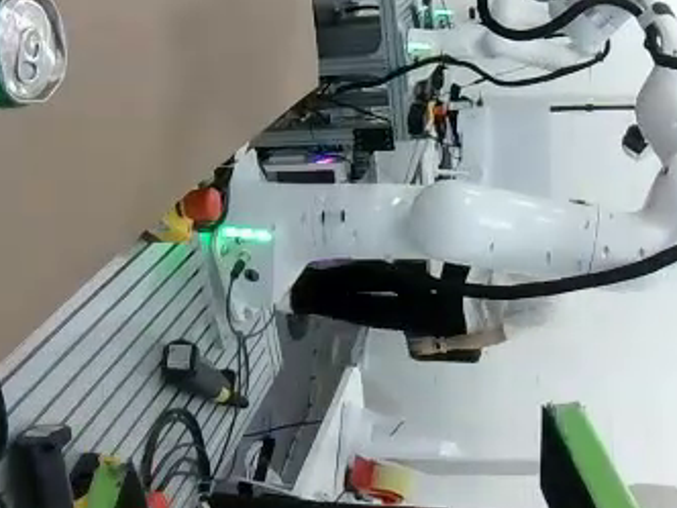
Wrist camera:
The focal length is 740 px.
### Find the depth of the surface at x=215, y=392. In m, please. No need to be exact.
1.0 m

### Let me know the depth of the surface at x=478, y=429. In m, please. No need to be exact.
3.7 m

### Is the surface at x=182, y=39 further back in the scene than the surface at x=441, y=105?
no

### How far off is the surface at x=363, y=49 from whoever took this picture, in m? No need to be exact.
2.7 m

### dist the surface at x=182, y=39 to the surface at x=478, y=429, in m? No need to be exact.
3.3 m

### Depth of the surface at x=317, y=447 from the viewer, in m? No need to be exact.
1.2 m

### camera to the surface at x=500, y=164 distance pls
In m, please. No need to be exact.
2.6 m

